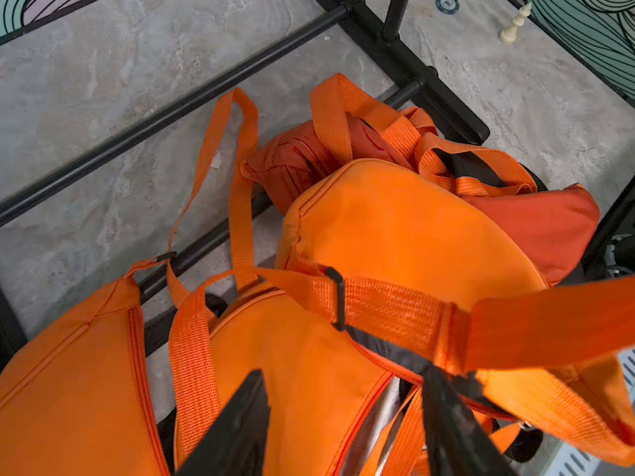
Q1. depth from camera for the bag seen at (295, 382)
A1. The camera is separated from the bag seen at (295, 382) by 11.2 in.

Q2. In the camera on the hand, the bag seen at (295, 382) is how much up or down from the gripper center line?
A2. In the gripper frame, the vertical correction needed to align with the bag seen at (295, 382) is 6.9 in down.

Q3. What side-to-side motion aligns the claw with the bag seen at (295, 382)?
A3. The lateral offset of the bag seen at (295, 382) from the gripper fingertips is 1.6 in to the left.

